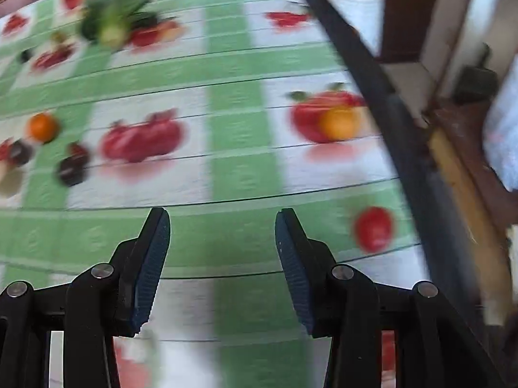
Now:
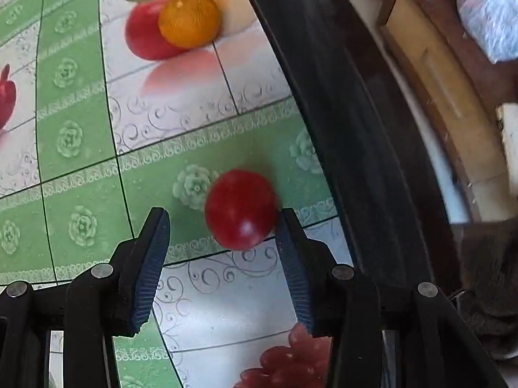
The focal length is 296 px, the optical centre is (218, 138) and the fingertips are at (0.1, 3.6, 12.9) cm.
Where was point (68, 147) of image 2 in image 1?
[244, 182]
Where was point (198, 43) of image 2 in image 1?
[347, 138]
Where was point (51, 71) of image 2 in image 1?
[225, 127]
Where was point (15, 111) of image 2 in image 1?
[183, 146]
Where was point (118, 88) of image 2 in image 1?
[286, 153]
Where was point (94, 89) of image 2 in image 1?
[267, 149]
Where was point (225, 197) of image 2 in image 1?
[365, 223]
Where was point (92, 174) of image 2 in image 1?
[266, 203]
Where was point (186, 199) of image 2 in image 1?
[334, 227]
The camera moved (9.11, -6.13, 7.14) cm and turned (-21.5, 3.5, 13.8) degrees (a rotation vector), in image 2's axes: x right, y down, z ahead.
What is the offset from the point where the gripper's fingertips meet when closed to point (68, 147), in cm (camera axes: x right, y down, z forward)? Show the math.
In image 1: (244, 182)
Lens distortion: too large to triangulate
Depth: about 15.8 cm
Right of the camera: about -8.9 cm
Down from the camera: about 0.5 cm
From the fingertips = (right, down, depth) - fingertips = (-8.9, 0.5, 15.8) - (0.1, 3.6, 12.9) = (-9.0, -3.1, 2.9) cm
If I closed now, would that point be between the fingertips? no
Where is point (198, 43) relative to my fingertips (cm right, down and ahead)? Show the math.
In image 1: (347, 138)
Lens distortion: too large to triangulate
Depth: about 14.8 cm
Right of the camera: about -1.0 cm
Down from the camera: about -5.0 cm
From the fingertips = (right, down, depth) - fingertips = (-1.0, -5.0, 14.8) - (0.1, 3.6, 12.9) = (-1.1, -8.6, 1.9) cm
If I closed now, would that point be between the fingertips? no
